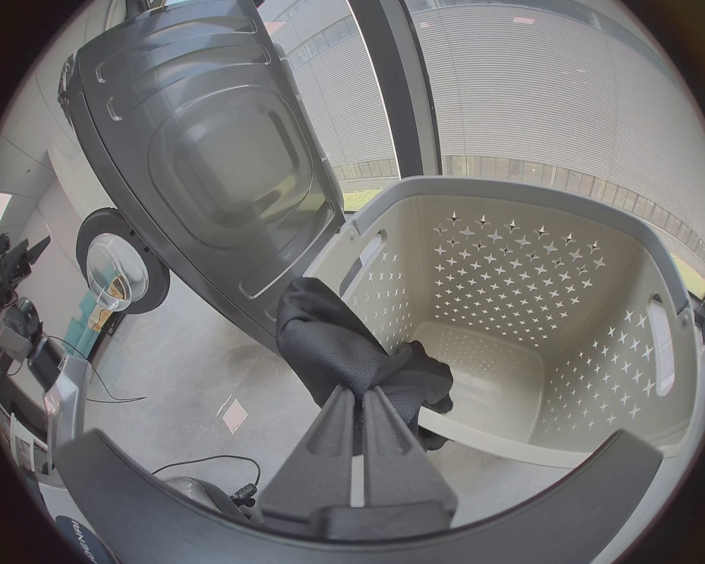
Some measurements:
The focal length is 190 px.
Operator: What distance separates the laundry basket at (515, 192) from the camera? I need it in m.
Robot: 0.173
Operator: Any idea how far the laundry basket at (515, 192) is from point (328, 310)? I need it in m.
Robot: 0.251
Operator: Give the depth of point (328, 310) relative to the camera. I need it in m.
Robot: 0.142
Operator: Which is the closer of the two, point (480, 277) or point (502, 213)?
Robot: point (502, 213)
Operator: Say whether point (272, 248) sits closer to the lens than point (380, 200) does.
Robot: No
Operator: please estimate depth for point (386, 281)
I need it in m.
Robot: 0.286
